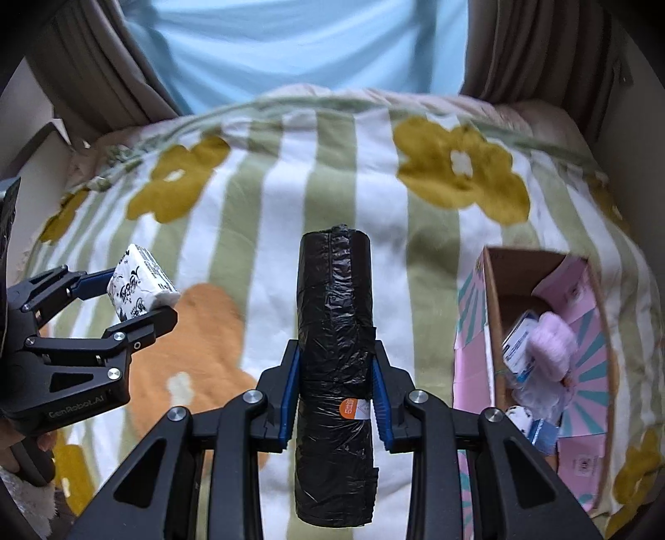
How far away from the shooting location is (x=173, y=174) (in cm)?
43.3

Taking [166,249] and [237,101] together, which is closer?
[166,249]

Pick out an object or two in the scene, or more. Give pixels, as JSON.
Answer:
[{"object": "open pink cardboard box", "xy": [582, 299]}]

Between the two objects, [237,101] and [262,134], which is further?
[237,101]

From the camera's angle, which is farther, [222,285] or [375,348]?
[222,285]

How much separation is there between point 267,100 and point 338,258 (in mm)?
561

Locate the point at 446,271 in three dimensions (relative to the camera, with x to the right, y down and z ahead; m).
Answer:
(0.148, -0.014, 0.307)

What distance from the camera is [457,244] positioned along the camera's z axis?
29.6 cm

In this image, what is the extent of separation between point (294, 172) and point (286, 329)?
239 millimetres

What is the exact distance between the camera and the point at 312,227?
33.7 cm

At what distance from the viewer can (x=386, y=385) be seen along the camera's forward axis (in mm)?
83

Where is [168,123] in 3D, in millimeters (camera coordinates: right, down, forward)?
(-517, -506, 558)

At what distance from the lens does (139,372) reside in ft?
0.89

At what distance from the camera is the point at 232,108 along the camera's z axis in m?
0.48

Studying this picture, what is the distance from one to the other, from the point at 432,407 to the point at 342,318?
0.05 m

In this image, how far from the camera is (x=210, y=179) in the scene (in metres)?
0.39

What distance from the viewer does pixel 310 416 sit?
9.6 cm

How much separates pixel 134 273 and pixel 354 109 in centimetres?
50.1
